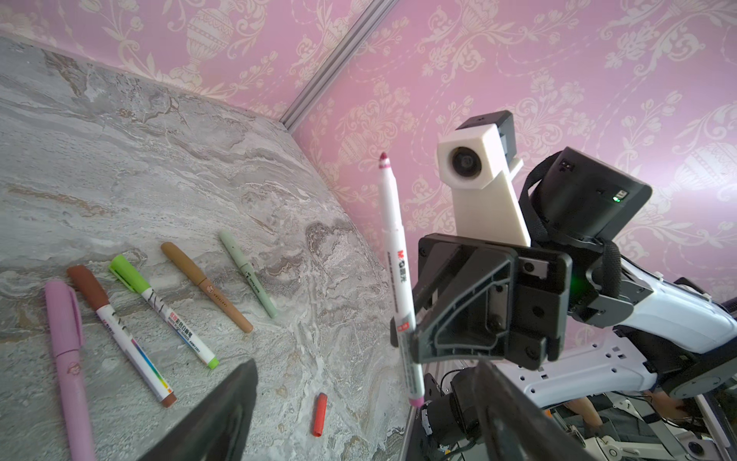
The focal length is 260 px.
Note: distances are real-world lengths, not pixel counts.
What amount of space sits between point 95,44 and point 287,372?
1.760ft

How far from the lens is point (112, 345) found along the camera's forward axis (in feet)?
0.735

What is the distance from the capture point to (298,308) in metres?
0.405

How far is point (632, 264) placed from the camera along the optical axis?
27.7 cm

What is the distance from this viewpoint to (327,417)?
13.12 inches

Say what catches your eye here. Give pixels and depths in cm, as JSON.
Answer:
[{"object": "pink pen", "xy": [65, 347], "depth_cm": 19.5}, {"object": "pale green pen", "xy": [248, 275], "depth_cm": 35.8}, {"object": "tan pen", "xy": [205, 286], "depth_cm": 30.4}, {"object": "red pen cap", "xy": [319, 413], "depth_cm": 31.9}, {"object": "brown-capped white pen", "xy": [119, 330], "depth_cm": 22.4}, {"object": "green-capped white pen", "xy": [160, 307], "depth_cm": 25.9}]

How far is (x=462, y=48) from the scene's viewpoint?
646mm

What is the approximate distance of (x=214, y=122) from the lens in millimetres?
524

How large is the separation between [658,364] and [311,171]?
0.739m

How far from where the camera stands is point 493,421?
82mm

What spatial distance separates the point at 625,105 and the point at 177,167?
87.6 centimetres

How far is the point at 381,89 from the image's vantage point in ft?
2.387

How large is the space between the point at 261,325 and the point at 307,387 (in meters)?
0.096

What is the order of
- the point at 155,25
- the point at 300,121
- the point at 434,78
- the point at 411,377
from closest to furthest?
the point at 411,377 → the point at 155,25 → the point at 434,78 → the point at 300,121

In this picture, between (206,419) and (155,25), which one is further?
(155,25)

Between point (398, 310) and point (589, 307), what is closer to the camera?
point (398, 310)

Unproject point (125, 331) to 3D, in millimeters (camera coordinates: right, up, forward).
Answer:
(-211, -86, 227)

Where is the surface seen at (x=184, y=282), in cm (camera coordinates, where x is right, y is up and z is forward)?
(-20.9, -6.0, 29.9)
